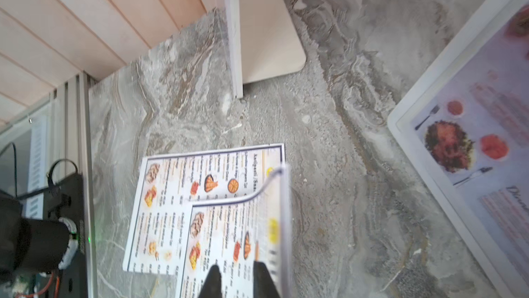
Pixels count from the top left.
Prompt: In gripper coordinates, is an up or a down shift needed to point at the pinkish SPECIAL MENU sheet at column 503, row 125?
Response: up

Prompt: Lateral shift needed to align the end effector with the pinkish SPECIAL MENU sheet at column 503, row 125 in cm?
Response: 16.9 to the right

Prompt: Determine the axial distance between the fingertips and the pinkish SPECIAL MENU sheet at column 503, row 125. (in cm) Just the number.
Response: 7.9

